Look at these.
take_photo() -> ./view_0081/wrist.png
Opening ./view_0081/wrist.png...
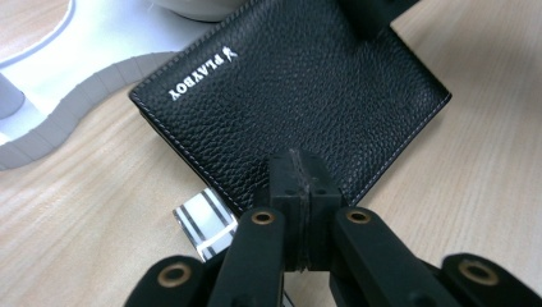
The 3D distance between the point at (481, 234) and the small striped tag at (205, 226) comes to 116 millimeters.
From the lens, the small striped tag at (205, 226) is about 98 millimeters away.
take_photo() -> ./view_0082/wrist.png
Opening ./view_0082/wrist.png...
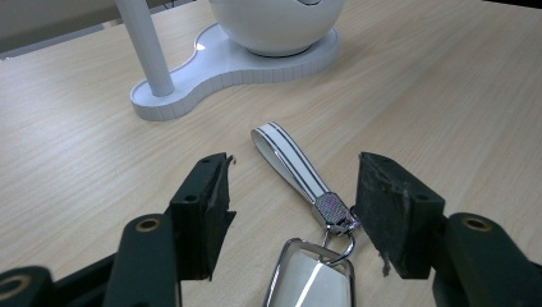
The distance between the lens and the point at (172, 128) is 233 millimeters.
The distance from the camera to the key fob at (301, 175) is 173 millimeters.
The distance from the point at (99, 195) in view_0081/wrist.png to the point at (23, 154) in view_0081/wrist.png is 42 millimeters.
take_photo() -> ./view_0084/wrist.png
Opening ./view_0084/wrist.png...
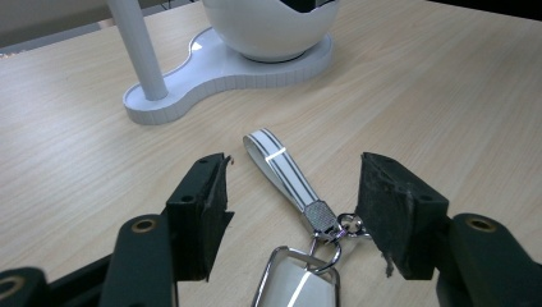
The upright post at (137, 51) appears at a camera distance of 219 millimeters.
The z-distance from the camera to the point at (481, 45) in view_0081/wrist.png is 186 millimeters.
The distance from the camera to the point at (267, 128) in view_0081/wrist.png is 119 millimeters.
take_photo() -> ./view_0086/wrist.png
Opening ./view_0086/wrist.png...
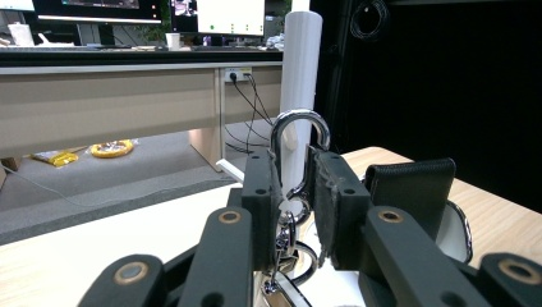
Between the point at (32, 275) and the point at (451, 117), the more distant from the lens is the point at (451, 117).
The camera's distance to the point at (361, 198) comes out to 76 millimeters.
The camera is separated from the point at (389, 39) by 1184 millimeters.
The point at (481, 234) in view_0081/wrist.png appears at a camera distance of 118 millimeters.
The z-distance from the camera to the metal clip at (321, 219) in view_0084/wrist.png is 160 millimeters.
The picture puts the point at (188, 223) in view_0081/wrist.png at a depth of 100 millimeters.
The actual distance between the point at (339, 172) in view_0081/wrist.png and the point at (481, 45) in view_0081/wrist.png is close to 158 millimeters.
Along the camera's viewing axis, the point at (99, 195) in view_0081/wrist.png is 124 millimeters out.
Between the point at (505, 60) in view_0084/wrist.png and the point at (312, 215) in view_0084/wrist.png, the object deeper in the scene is the point at (505, 60) in view_0084/wrist.png.
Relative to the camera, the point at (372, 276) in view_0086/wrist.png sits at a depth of 72 millimeters.
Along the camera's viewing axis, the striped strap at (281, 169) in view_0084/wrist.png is 180 millimeters out.
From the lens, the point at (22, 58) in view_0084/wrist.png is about 349 millimeters away.
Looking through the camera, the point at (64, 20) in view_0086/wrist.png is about 1851 millimeters away.
